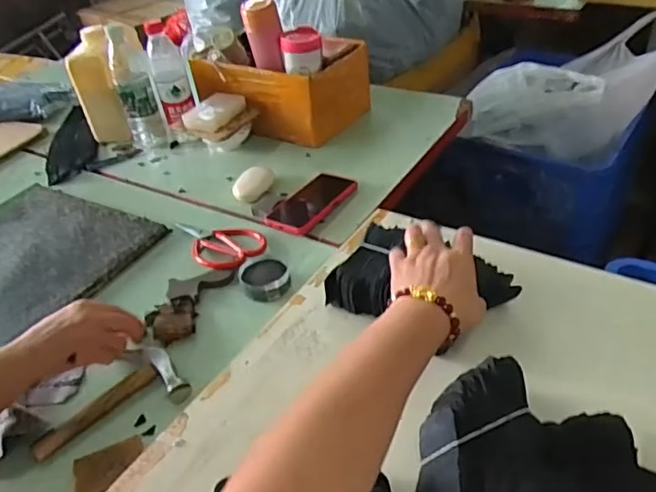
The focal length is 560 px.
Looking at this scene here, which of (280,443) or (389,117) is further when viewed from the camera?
(389,117)

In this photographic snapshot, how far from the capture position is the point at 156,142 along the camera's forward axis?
1.134 m

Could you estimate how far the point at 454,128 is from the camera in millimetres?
1086

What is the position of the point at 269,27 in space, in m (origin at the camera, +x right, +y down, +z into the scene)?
(-0.101, -0.382, 0.996)

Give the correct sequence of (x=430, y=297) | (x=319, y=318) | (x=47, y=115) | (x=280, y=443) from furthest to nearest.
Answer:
(x=47, y=115) → (x=319, y=318) → (x=430, y=297) → (x=280, y=443)

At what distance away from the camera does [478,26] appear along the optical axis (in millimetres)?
1738

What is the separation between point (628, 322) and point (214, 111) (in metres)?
0.773

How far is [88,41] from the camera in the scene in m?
1.093

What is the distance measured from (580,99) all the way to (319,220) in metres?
0.658

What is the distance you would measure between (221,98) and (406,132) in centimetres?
36.0

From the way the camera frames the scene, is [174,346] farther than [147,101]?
No

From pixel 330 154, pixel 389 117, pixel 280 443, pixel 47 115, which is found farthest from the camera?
pixel 47 115

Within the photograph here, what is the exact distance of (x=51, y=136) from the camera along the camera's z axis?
1229 millimetres

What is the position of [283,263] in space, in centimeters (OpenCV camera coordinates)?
(-6.1, 2.5, 77.0)

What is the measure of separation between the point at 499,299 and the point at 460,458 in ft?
0.667

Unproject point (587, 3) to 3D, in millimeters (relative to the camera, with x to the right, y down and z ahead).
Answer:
(725, -675, 1558)

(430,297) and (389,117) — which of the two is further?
(389,117)

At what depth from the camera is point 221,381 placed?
57.4 centimetres

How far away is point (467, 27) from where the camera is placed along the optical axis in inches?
67.08

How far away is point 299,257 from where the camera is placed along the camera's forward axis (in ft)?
2.630

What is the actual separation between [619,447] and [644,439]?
4.09 inches

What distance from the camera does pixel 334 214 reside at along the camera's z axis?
0.879m

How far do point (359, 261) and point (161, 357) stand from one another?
266 millimetres
